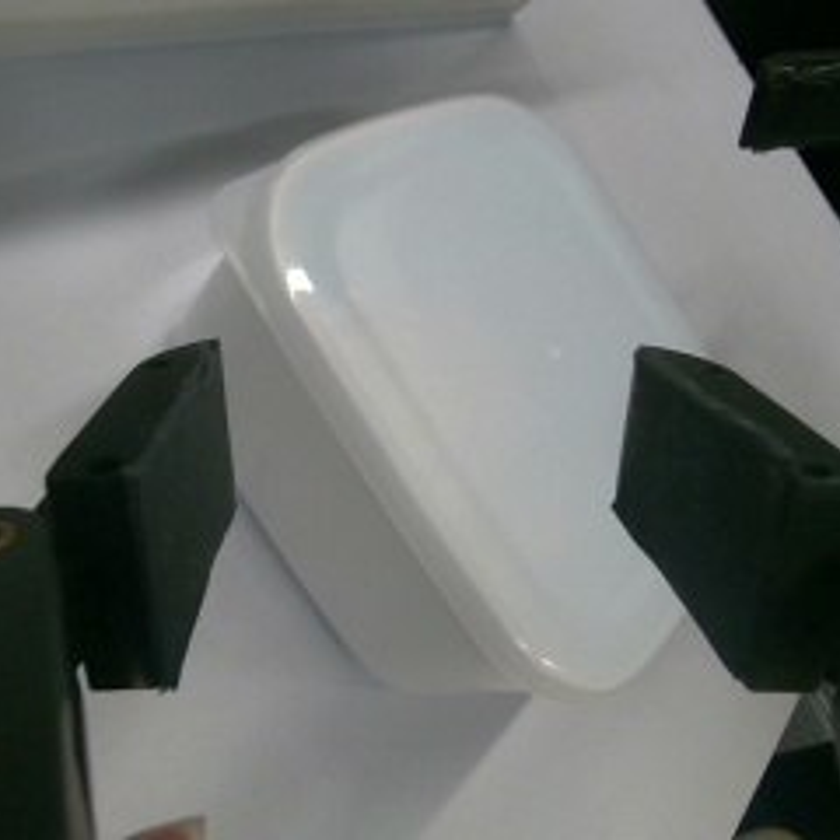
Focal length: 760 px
### What's the depth to the container at pixel (432, 306)?
A: 81.9 cm
B: 15.1 cm
C: 46.6 cm
D: 26.5 cm
B

### Determine whether the container at pixel (432, 306) is narrower than 20 cm.
A: Yes
B: No
A

